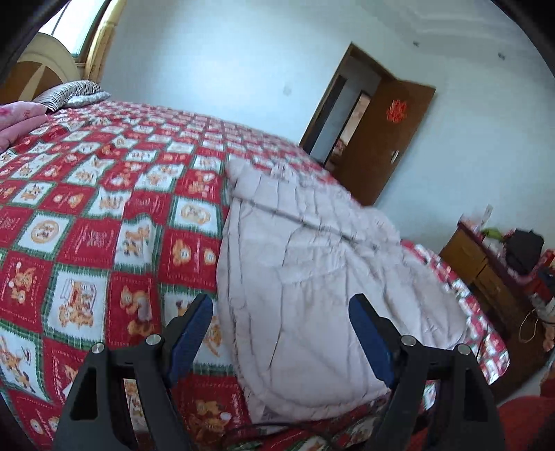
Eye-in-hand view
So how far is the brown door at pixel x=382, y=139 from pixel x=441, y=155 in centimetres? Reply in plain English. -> I'd say 84.8 cm.
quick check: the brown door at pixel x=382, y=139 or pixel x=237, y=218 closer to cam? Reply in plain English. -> Pixel x=237, y=218 is closest.
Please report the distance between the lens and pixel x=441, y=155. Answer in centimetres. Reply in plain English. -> About 160.5 cm from the camera.
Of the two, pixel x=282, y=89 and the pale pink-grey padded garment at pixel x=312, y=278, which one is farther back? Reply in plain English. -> Pixel x=282, y=89 is farther.
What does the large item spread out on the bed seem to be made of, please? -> Soft fabric
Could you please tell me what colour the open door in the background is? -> The open door is brown.
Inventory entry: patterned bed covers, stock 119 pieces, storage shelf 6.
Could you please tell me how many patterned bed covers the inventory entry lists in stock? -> The entry lists 119 pieces in stock.
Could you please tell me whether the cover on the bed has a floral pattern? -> Yes, the cover on the bed has a floral pattern.
